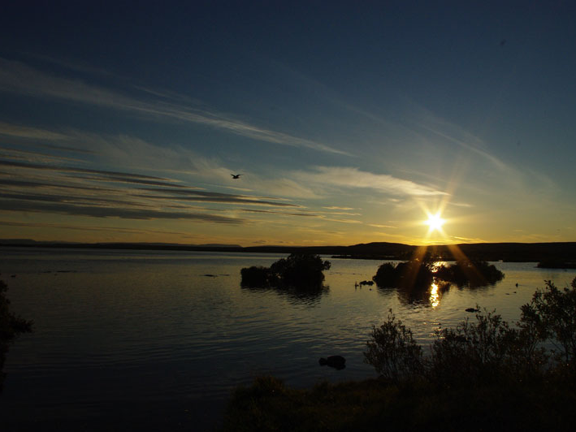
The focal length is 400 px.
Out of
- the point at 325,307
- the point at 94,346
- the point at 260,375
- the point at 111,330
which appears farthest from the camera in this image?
the point at 325,307

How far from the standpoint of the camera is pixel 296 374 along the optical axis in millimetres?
26752

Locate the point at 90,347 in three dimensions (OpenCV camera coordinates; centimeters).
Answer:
(-1643, 1095, 3305)

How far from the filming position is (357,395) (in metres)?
19.7

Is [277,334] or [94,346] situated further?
[277,334]

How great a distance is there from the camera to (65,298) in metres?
60.5

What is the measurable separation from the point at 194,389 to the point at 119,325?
2226 centimetres

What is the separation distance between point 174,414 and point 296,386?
301 inches

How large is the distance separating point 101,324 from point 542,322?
39.9 metres

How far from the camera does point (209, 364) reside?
2905 centimetres

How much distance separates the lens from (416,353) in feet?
72.3

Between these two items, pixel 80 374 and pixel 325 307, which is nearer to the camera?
pixel 80 374

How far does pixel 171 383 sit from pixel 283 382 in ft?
23.1

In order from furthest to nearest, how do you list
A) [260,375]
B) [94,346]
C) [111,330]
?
[111,330]
[94,346]
[260,375]

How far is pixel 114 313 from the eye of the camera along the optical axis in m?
48.9

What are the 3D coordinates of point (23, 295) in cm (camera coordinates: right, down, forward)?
(-4128, 1257, 6196)

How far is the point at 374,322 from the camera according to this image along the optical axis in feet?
156

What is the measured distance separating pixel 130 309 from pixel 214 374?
3030 cm

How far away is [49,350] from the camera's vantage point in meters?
31.8

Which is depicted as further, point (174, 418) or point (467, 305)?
point (467, 305)

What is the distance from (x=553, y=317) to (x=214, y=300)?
50.9 meters

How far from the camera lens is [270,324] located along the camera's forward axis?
149 feet

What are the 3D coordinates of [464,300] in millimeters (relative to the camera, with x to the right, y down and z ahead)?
(31743, 15219, 72605)
